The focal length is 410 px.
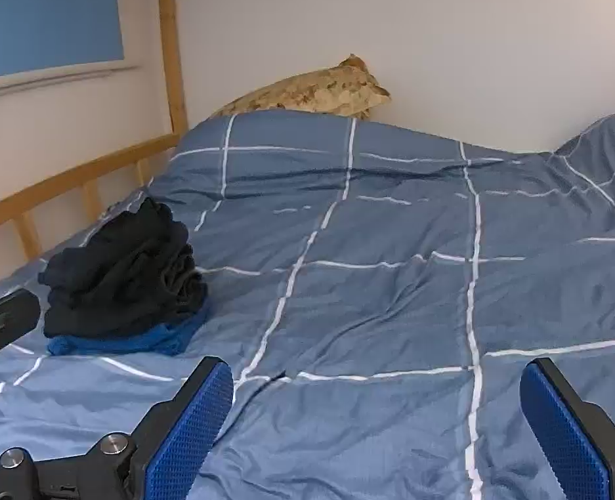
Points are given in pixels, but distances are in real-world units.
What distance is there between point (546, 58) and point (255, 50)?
1056mm

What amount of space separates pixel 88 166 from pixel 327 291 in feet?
3.12

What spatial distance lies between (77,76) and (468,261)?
1.34 metres

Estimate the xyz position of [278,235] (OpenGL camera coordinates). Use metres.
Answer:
(-0.058, 0.028, -0.807)

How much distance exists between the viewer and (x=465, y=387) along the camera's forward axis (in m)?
0.39

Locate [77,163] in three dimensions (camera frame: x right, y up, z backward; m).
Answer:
(-0.785, 0.279, -1.185)

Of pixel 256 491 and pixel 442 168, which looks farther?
pixel 442 168

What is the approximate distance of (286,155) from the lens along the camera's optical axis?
41.10 inches

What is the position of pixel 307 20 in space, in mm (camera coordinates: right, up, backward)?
(-28, 825, -1299)

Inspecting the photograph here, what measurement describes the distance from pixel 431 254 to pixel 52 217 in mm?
1058

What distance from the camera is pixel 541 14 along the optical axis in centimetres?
102.6

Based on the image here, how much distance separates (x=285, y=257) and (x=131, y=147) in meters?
0.93

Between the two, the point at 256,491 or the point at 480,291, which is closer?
the point at 256,491

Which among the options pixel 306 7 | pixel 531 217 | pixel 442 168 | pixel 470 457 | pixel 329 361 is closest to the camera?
pixel 470 457

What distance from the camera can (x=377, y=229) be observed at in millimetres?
763

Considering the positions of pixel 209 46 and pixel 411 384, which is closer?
pixel 411 384

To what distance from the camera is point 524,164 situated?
3.411 feet

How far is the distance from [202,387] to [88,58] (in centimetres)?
148.5

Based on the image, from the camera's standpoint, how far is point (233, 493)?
0.31m

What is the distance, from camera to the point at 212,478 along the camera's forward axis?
329 millimetres

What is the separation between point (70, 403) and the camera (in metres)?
0.42

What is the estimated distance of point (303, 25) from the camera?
1311 mm

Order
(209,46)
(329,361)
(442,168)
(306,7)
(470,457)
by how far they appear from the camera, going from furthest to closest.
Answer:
1. (209,46)
2. (306,7)
3. (442,168)
4. (329,361)
5. (470,457)
